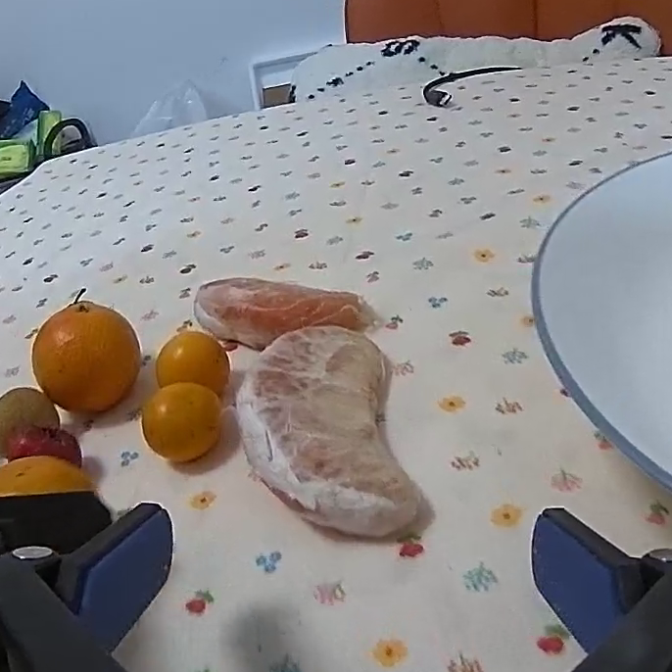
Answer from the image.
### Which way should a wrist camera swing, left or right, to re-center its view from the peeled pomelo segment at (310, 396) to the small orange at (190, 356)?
left

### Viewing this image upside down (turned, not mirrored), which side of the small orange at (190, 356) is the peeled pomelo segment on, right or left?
left

